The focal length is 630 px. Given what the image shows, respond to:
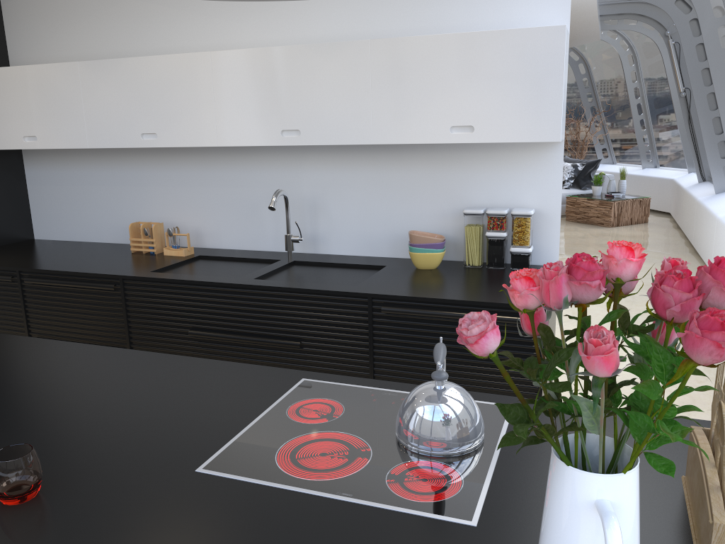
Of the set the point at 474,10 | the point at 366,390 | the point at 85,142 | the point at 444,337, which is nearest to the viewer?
the point at 366,390

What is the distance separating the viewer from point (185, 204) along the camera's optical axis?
4140 millimetres

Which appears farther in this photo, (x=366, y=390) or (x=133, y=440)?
(x=366, y=390)

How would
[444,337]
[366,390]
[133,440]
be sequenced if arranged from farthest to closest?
[444,337]
[366,390]
[133,440]

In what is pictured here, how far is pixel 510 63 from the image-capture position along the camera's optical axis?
2927 mm

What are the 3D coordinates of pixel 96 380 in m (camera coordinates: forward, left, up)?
(1.97, 0.83, -0.34)

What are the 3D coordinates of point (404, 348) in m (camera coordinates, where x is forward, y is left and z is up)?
(2.92, -0.20, -0.36)

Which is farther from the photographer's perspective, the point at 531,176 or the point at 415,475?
the point at 531,176

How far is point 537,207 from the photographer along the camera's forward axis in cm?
336

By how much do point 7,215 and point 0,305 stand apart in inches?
37.2

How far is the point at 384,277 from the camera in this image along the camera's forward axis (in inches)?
127

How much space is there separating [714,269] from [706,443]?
1.96 feet

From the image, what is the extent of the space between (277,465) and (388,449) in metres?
0.26

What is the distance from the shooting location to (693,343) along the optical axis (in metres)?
0.70

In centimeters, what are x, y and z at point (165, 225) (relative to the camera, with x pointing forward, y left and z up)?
(423, 133, 31)

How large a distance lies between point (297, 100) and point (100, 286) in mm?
1487

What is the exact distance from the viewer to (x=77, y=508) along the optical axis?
51.1 inches

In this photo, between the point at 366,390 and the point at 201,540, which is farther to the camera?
the point at 366,390

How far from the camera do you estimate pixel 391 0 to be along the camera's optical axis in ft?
11.1

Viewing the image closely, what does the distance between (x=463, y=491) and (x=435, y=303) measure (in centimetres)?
154

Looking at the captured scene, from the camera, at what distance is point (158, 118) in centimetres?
367

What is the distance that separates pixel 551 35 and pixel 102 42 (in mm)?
2873

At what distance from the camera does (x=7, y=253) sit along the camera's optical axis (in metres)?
4.13
